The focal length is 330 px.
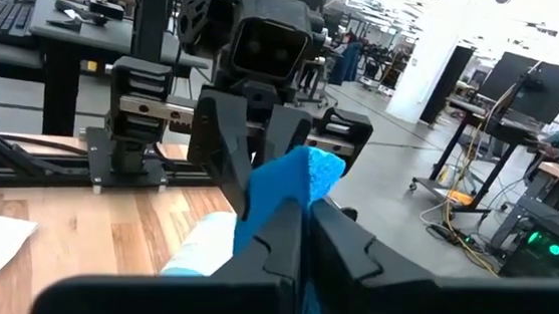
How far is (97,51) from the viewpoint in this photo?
87.5 cm

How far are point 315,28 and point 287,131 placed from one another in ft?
0.25

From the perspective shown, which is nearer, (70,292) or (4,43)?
(70,292)

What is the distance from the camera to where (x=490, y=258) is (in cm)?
265.1

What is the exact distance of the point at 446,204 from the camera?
3.06m

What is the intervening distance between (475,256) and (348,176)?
49.27 inches

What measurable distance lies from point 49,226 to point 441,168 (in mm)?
3626

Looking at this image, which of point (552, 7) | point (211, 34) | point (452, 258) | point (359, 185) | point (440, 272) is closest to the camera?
point (211, 34)

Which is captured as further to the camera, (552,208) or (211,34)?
(552,208)

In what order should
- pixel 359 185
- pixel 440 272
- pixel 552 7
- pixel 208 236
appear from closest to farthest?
pixel 208 236, pixel 440 272, pixel 359 185, pixel 552 7

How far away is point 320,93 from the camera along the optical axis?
19.491ft

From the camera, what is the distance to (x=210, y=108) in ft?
0.68

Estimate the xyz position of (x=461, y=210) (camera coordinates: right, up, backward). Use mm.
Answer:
(1703, -498, -3081)

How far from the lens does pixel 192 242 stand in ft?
1.28

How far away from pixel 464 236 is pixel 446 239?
233 millimetres

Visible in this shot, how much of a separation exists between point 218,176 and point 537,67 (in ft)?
10.62

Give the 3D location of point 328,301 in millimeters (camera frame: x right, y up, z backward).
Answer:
(12, -35, -78)

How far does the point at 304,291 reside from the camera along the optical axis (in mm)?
93

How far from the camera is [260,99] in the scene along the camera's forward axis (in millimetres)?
237

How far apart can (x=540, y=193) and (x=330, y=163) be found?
3.14 m

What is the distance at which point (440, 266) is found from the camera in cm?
233.9

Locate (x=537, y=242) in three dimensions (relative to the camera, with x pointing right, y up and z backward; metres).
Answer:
(1.830, -0.605, -2.336)

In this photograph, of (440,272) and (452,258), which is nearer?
(440,272)
